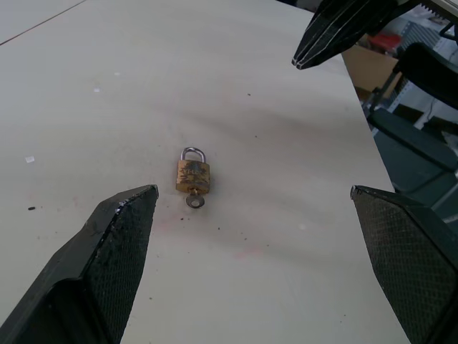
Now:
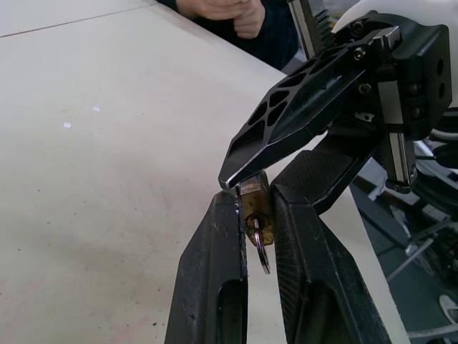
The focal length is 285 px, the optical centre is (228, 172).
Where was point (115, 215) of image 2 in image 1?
[145, 151]
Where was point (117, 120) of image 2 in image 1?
[135, 79]
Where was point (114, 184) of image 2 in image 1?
[141, 129]
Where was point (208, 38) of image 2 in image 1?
out of view
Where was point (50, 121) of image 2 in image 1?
[83, 89]
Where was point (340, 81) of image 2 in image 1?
moved
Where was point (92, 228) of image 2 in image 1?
[129, 162]
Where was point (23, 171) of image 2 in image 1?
[72, 128]
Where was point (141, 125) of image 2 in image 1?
[156, 81]
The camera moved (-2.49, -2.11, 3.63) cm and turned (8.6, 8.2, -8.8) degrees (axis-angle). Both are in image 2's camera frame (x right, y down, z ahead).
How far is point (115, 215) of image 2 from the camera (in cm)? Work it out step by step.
Same point in image 1: (145, 151)
Lens distortion: small
Without the rotation = (145, 151) rotated by (-8.6, -8.2, 8.8) degrees = (100, 177)
Parallax in y = 177 - 215 = -38 px
Pixels from centre = 177 - 172 = 5 px
Depth = (focal length · move down - pixels from centre · move ahead) / parallax = (285 · (-2.11) - 5 · 3.63) / (-38) = (-601.35 - 18.15) / (-38) = -619.5 / (-38) = 16.3 cm
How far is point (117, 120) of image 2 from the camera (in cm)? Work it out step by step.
Same point in image 1: (135, 79)
Lens distortion: small
Without the rotation = (135, 79) rotated by (-8.6, -8.2, 8.8) degrees = (105, 104)
Parallax in y = 104 - 120 = -16 px
Pixels from centre = 104 - 172 = -68 px
Depth = (focal length · move down - pixels from centre · move ahead) / parallax = (285 · (-2.11) - (-68) · 3.63) / (-16) = (-601.35 - (-246.84)) / (-16) = -354.51 / (-16) = 22.2 cm
